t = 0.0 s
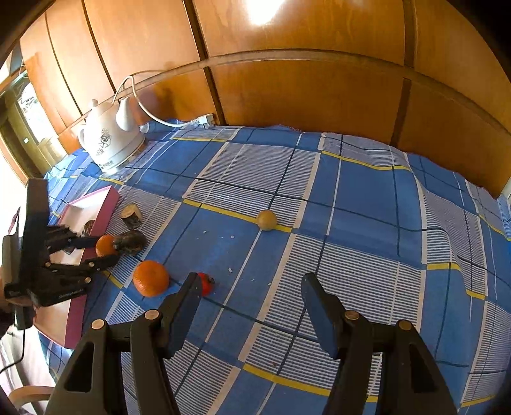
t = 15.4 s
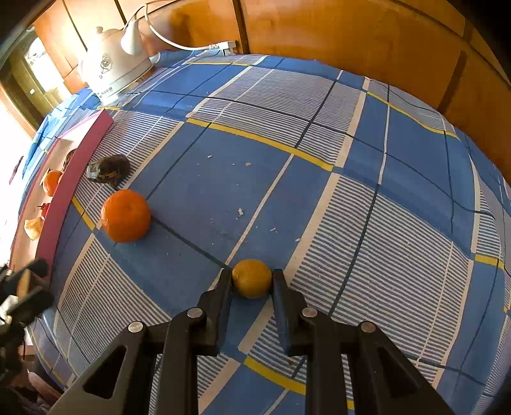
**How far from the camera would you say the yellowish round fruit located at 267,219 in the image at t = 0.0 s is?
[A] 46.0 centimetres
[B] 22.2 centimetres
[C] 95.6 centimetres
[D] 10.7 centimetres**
B

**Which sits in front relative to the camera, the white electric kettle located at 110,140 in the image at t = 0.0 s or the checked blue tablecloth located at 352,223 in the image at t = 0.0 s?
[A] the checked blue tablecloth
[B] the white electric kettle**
A

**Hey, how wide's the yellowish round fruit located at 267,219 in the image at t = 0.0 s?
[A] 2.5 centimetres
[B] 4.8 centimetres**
A

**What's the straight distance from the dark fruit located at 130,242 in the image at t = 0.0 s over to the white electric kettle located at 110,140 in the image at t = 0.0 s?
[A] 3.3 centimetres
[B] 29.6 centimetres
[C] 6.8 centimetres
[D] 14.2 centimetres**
B

